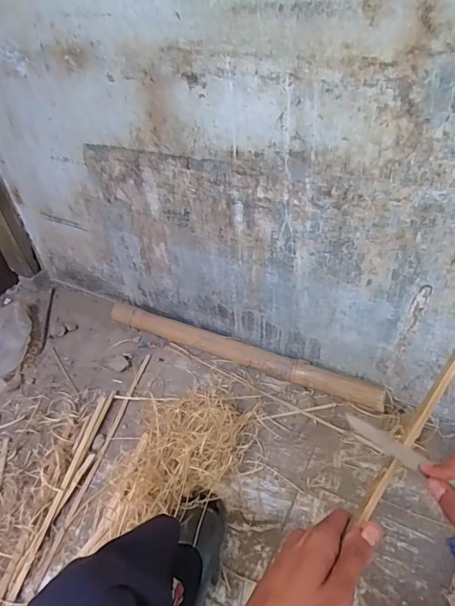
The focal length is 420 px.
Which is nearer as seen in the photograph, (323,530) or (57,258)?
(323,530)

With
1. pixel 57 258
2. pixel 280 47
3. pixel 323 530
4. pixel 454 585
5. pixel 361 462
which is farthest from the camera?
pixel 57 258

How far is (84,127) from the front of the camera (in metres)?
1.042

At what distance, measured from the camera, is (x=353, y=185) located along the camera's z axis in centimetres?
79.5

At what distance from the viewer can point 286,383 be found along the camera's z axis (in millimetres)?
1194

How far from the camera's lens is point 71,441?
110.1 cm

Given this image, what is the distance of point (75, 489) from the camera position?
1013mm

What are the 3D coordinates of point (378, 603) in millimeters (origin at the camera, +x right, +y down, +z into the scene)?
(294, 587, 817)

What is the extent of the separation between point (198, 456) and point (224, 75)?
790 mm

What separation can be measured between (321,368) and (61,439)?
2.369 ft

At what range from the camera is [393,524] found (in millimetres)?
915

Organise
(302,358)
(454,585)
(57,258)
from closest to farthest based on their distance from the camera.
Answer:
(454,585) < (302,358) < (57,258)

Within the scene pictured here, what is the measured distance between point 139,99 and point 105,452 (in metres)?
0.849

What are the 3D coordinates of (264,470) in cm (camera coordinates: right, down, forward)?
(9.0, 40.8, 102.2)

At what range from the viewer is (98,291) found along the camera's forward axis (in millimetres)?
1558

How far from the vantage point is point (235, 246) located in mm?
1047

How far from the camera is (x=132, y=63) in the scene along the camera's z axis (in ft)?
2.789

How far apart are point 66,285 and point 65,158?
0.593 metres

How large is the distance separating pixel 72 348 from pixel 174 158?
29.56 inches

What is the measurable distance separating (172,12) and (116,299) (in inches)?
37.97

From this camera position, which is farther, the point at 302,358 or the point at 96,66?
the point at 302,358

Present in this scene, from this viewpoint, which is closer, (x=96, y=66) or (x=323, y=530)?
(x=323, y=530)

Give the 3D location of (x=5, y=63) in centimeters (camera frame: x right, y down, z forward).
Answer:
(-53.5, -57.5, 100.7)
